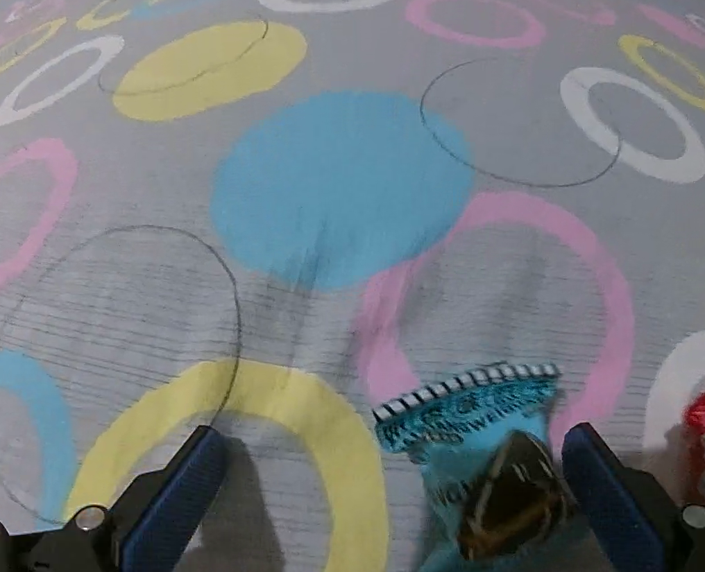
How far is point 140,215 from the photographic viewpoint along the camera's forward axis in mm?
155

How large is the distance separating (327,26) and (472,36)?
91mm

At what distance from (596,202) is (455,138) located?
0.223 feet

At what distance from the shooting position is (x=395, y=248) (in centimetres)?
14.6

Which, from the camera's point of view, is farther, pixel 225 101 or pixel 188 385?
pixel 225 101

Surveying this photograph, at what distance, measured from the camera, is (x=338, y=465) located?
0.111 m

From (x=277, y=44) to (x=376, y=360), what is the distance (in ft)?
0.646

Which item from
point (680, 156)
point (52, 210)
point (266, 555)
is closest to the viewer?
point (266, 555)

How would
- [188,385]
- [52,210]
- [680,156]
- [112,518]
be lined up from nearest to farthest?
[112,518], [188,385], [52,210], [680,156]

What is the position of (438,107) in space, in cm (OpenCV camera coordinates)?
(3.9, -8.5, 18.7)

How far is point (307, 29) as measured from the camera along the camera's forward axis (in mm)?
230

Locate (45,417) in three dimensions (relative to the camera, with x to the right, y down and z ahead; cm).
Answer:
(-10.7, 4.2, 11.4)

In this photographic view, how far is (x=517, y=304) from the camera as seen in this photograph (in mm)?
136

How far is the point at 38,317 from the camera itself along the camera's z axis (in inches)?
5.20

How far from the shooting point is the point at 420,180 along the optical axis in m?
0.162

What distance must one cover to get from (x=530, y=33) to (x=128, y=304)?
11.40 inches

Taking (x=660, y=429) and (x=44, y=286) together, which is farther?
(x=44, y=286)

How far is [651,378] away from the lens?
0.397ft

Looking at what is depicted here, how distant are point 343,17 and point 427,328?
8.67 inches

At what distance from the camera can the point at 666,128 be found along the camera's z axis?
19.5cm

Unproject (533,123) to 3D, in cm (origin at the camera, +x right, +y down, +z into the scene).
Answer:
(8.7, -8.1, 18.4)

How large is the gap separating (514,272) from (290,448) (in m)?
0.094

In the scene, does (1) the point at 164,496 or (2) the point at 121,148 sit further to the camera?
(2) the point at 121,148
